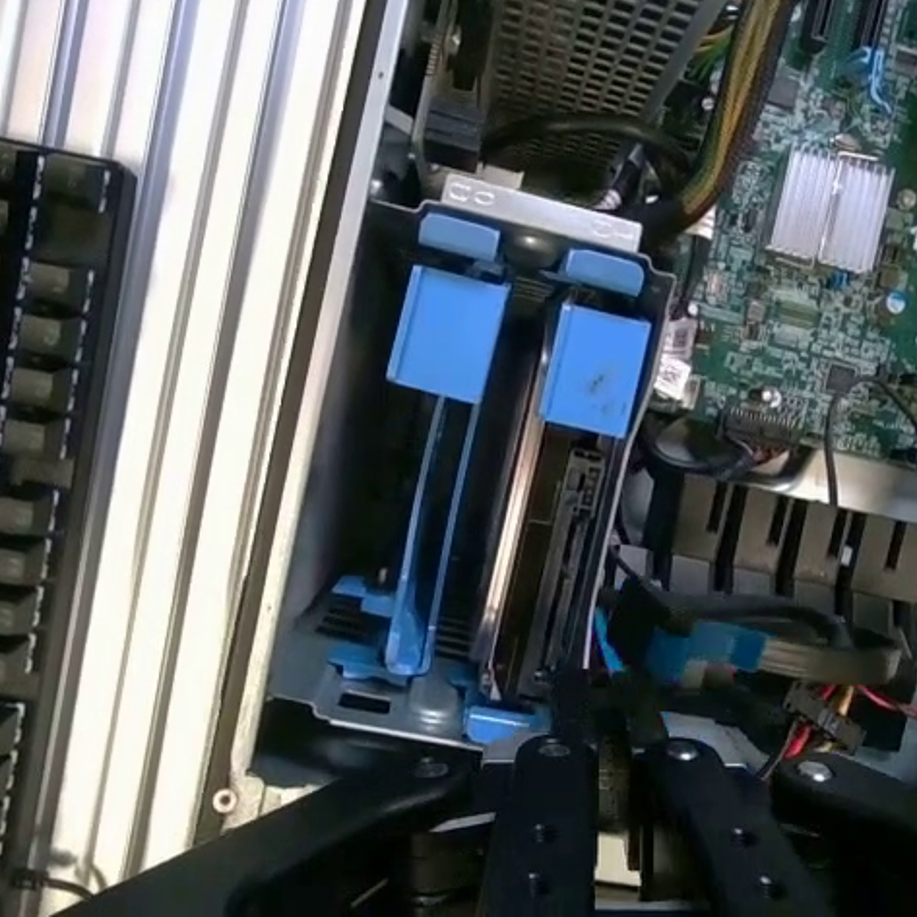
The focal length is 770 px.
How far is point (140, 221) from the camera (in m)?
0.309
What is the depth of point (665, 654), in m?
0.196
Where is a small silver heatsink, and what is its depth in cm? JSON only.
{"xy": [836, 194], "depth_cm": 30.4}
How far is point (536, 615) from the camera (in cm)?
18.0
